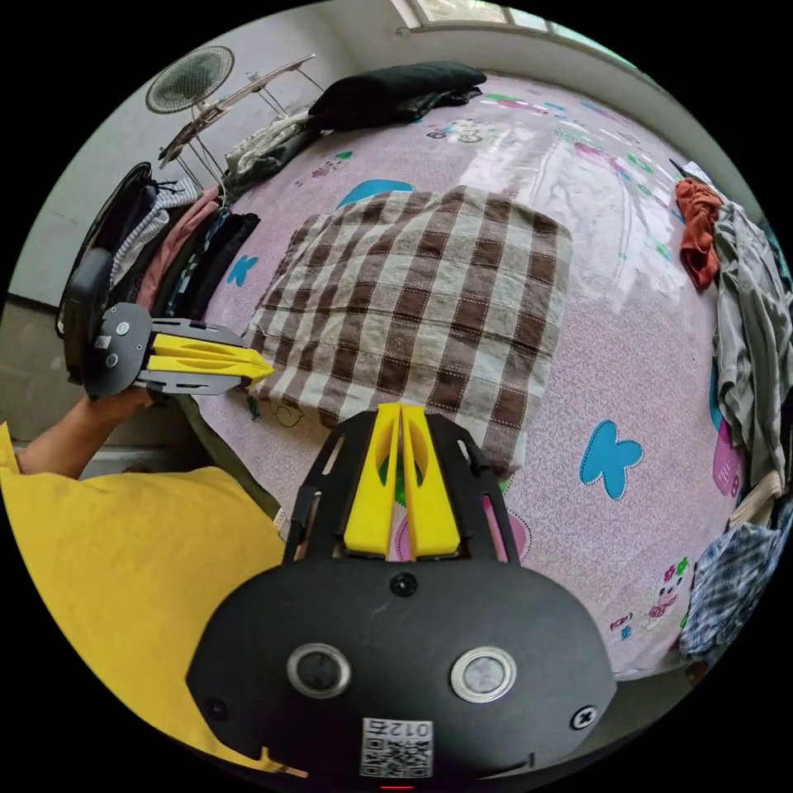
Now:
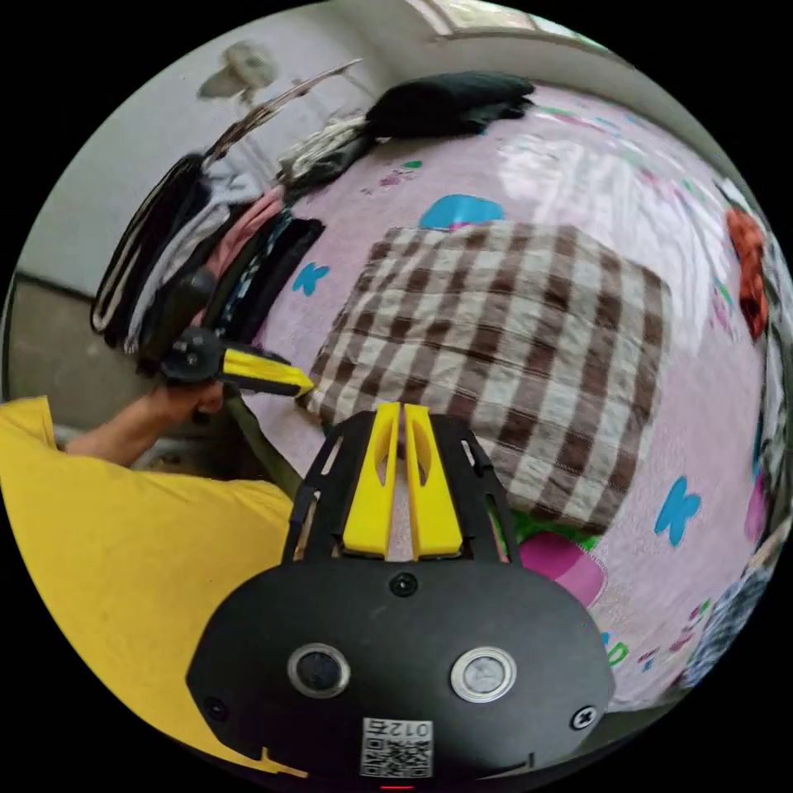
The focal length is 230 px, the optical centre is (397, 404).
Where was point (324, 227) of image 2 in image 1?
[258, 220]
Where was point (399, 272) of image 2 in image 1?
[306, 251]
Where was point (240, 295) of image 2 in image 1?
[181, 291]
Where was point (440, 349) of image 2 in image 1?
[330, 312]
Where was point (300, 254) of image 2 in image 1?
[235, 248]
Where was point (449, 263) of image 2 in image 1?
[346, 236]
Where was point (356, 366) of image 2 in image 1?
[266, 338]
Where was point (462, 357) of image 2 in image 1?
[344, 314]
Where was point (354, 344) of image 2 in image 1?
[265, 319]
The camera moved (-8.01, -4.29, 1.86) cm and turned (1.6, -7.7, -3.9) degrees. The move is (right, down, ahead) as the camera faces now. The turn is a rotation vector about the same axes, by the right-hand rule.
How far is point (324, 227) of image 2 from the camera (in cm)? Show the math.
Same point in image 1: (258, 220)
Lens distortion: too large to triangulate
Depth ≈ 42.8 cm
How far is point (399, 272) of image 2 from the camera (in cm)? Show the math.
Same point in image 1: (306, 251)
Lens distortion: too large to triangulate
Depth ≈ 28.2 cm
